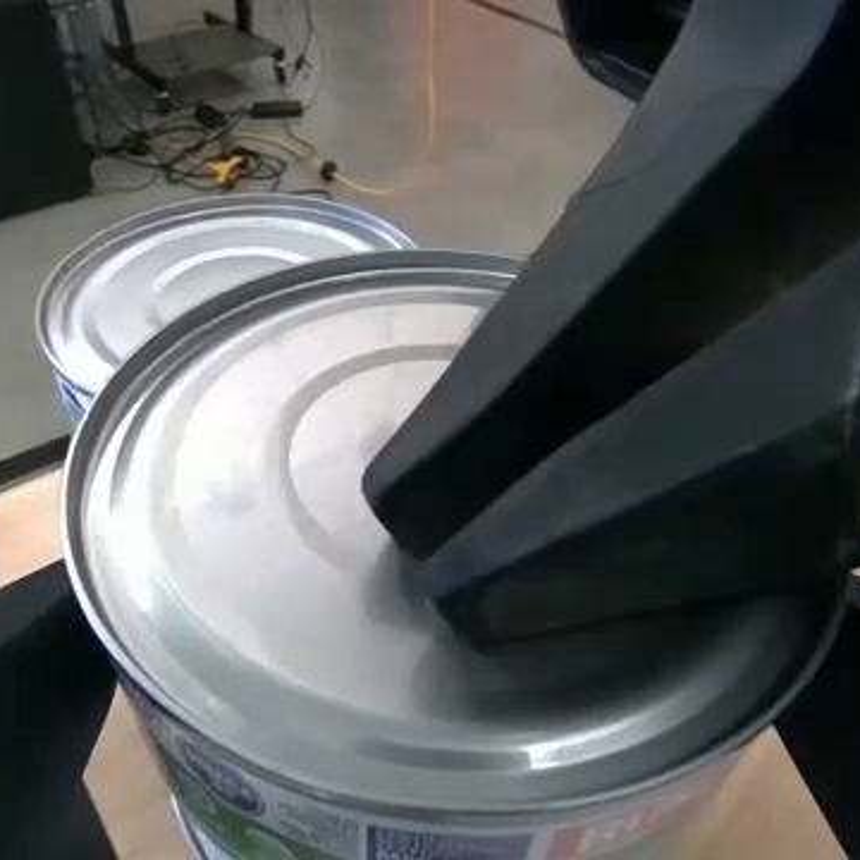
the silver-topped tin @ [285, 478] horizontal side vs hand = left
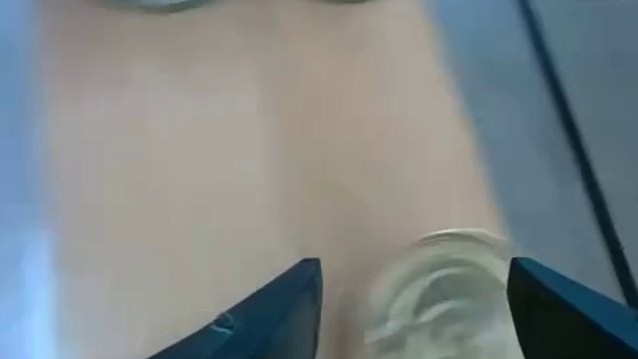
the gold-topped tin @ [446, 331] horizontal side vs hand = right
